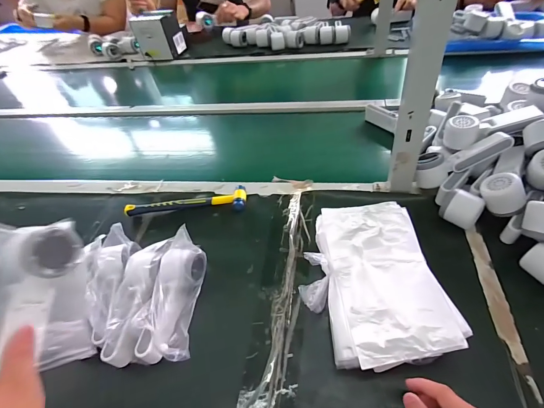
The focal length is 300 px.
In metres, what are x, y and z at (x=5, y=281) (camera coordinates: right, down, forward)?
(-0.272, 0.080, 0.338)

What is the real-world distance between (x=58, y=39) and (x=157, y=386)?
6.000 feet

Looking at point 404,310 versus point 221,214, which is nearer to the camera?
point 404,310

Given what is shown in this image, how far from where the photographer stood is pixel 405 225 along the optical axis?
1.504 ft

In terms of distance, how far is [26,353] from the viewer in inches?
13.06

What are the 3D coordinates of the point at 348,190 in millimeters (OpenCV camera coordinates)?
(158, -28, 607)

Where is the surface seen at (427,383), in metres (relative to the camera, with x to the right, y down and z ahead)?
(0.175, 0.202, 0.328)

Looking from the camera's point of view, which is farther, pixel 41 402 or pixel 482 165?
pixel 482 165

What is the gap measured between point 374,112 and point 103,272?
26.35 inches

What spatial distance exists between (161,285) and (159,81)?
1.101 m

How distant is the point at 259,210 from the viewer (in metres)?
0.613

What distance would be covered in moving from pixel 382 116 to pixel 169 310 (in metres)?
0.624

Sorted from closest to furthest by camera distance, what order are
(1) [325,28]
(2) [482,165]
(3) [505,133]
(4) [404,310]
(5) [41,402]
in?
(5) [41,402] → (4) [404,310] → (3) [505,133] → (2) [482,165] → (1) [325,28]

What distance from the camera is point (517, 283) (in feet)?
1.407

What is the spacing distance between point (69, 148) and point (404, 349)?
6.918 feet

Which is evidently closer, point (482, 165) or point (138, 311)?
point (138, 311)

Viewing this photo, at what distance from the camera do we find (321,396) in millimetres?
380

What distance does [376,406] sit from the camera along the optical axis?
0.358 m

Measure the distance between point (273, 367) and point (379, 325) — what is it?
0.503ft

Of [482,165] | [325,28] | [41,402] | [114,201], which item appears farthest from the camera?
[325,28]

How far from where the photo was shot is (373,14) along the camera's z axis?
120.1cm

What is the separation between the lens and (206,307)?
0.518m

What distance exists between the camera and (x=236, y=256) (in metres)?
0.545
